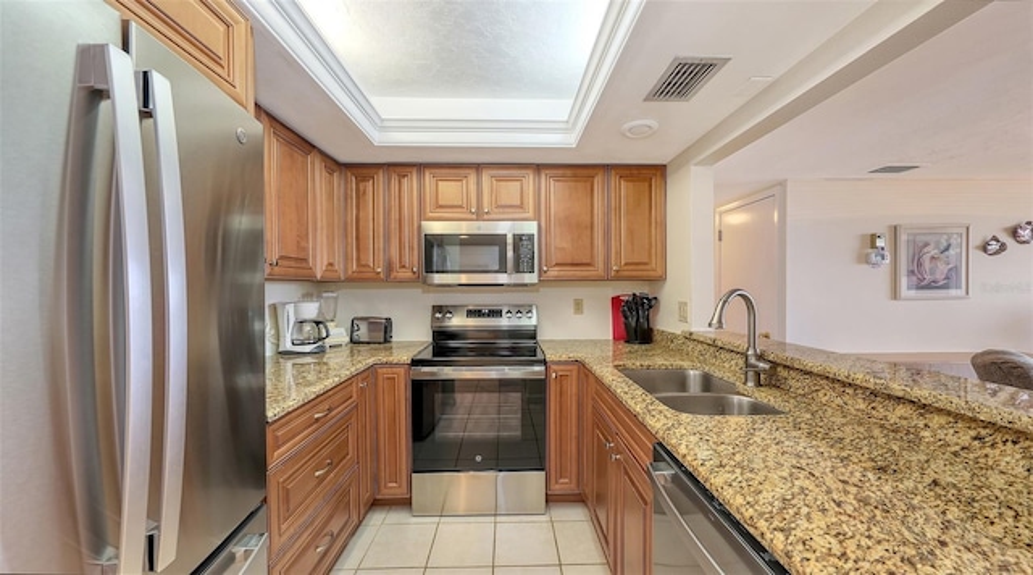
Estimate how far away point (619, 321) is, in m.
2.846
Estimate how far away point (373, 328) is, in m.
2.750
